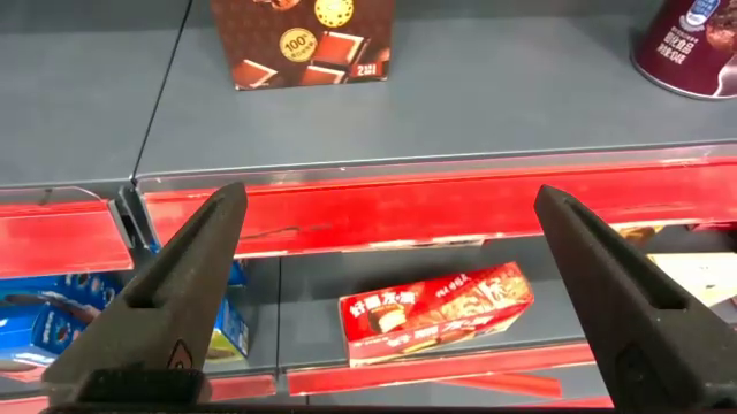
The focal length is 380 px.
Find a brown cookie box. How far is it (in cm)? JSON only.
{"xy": [306, 41], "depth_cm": 20.6}
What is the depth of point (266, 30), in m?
0.20
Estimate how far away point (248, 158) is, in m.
0.19
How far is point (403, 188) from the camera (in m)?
0.20
